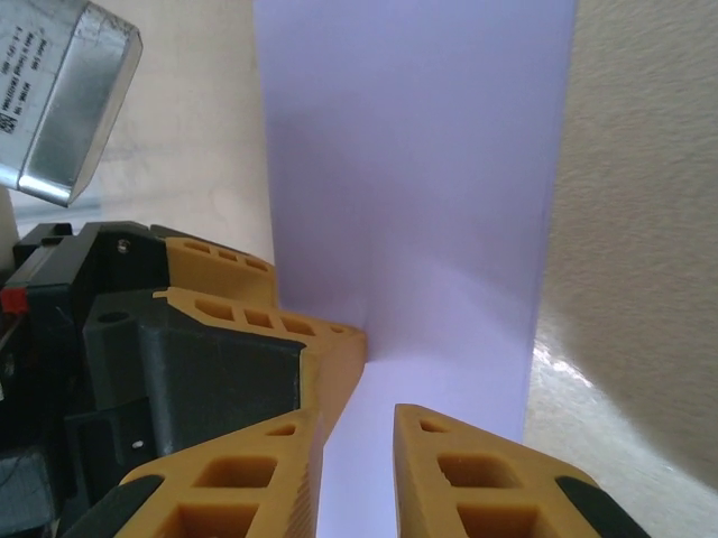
Input: What lateral and vertical jog brings the TCP onto the line toward the paper at column 415, row 168? Tell me briefly.
Output: Roughly 0.014 meters right and 0.043 meters up.
